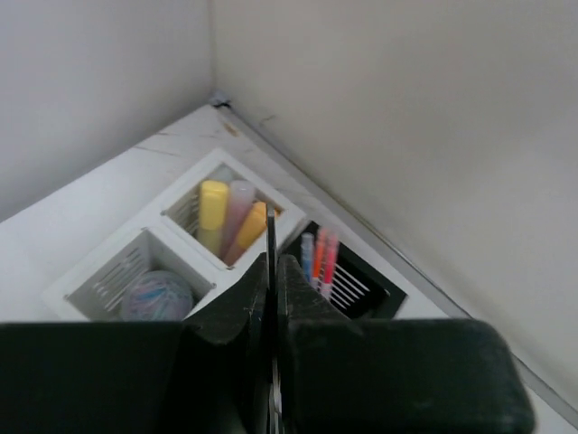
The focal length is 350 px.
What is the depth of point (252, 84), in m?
0.496
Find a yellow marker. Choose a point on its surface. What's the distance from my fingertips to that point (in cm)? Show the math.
Where the fingertips would meet: pixel (277, 260), depth ≈ 14.9 cm
Yellow marker: pixel (212, 211), depth ≈ 31.7 cm
Ahead = object depth - fingertip depth = 31.7 - 14.9 = 16.8 cm
Right of the fingertips ≈ -6.5 cm
Down from the fingertips ≈ -2.6 cm
Straight-line distance = sqrt(ahead^2 + right^2 + down^2) = sqrt(16.8^2 + (-6.5)^2 + (-2.6)^2) = 18.2 cm
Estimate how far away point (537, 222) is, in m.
0.324
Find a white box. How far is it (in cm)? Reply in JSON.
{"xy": [109, 272], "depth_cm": 27.7}
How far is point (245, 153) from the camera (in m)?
0.496
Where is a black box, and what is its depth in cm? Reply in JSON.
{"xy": [379, 291], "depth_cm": 30.4}
